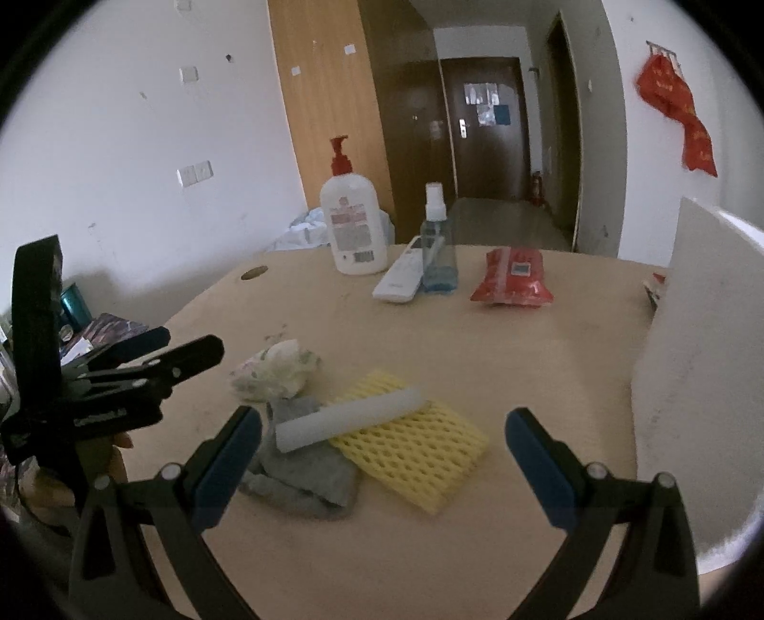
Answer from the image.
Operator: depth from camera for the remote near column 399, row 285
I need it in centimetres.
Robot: Roughly 34.0 centimetres.
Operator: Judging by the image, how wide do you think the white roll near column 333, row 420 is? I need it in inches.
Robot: Roughly 0.8 inches.
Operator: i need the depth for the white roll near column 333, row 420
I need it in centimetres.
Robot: Roughly 18.5 centimetres.
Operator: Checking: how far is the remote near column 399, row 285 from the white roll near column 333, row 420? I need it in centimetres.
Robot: Roughly 19.7 centimetres.
